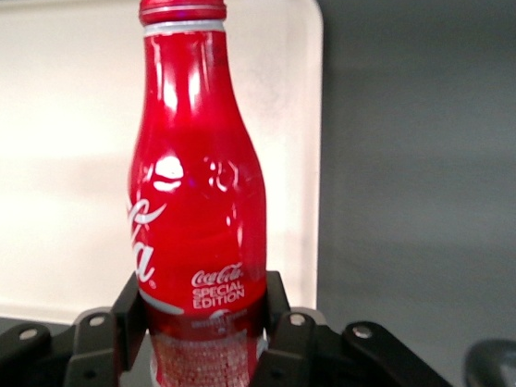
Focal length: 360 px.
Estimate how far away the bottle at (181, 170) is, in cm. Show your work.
Actual span ~ 4.2 cm
Edges: (130, 170), (260, 170)
Span in the image = 260 - 130 = 130 px
Depth = focal length * actual span / span in the image = 360 * 4.2 / 130 = 11.6 cm
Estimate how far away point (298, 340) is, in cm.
9.6
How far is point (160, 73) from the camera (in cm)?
10.6
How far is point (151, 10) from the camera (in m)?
0.10
